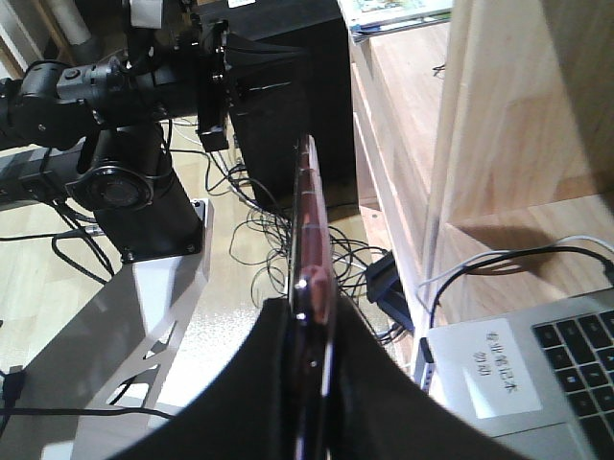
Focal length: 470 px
<question>Depth to the white label @ (x=489, y=368), please.</question>
<answer>The camera is 40.3 cm from the white label @ (x=489, y=368).</answer>
<question>Guess how far the phone @ (x=307, y=201) is from the lens.</question>
<answer>I'd estimate 13.1 cm.</answer>
<question>Which is at less depth: the point at (x=534, y=273) or the laptop @ (x=547, y=375)?</question>
<answer>Should be the laptop @ (x=547, y=375).</answer>
<question>Give the depth of the point at (x=349, y=342) relative to the camera.</question>
<answer>It's roughly 9.3 cm from the lens.</answer>
<question>Estimate the distance from the camera to the point at (x=536, y=287).</question>
<answer>Roughly 45.4 cm from the viewpoint.</answer>
